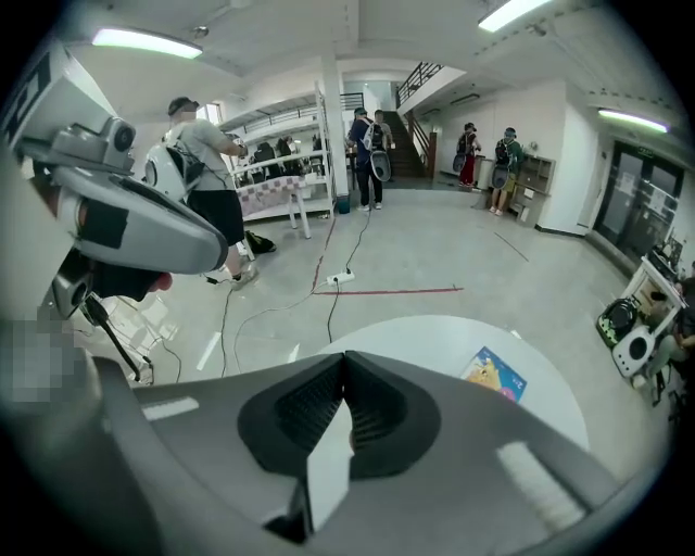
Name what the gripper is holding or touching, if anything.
A thin, flat white piece.
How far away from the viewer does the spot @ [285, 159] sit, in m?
2.08 m
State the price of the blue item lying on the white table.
I can't tell its price from the photo.
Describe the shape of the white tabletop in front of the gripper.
The white tabletop looks round.
